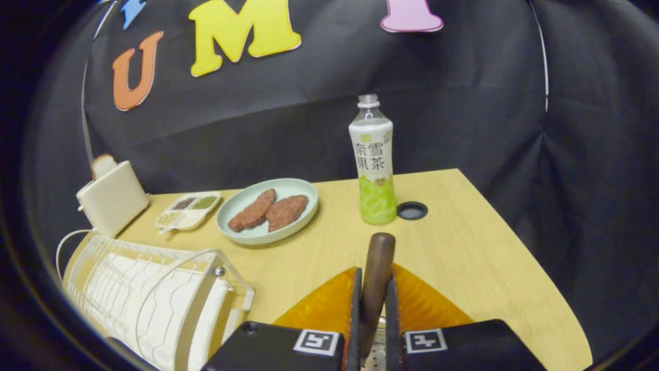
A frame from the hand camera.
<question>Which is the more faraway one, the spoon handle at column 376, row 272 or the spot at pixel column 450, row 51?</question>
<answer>the spot at pixel column 450, row 51</answer>
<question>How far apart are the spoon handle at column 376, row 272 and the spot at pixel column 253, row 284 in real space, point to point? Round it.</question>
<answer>about 23 centimeters</answer>
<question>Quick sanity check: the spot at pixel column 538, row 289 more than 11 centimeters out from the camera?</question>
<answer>yes</answer>
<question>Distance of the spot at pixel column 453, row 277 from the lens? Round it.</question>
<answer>about 23 centimeters</answer>
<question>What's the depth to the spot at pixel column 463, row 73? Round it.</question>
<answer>about 44 centimeters</answer>
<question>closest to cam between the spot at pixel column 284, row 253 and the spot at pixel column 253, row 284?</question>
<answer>the spot at pixel column 253, row 284</answer>
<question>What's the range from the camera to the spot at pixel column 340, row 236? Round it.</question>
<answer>about 35 centimeters</answer>
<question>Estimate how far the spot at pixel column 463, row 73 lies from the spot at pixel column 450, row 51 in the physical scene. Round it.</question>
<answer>about 7 centimeters</answer>
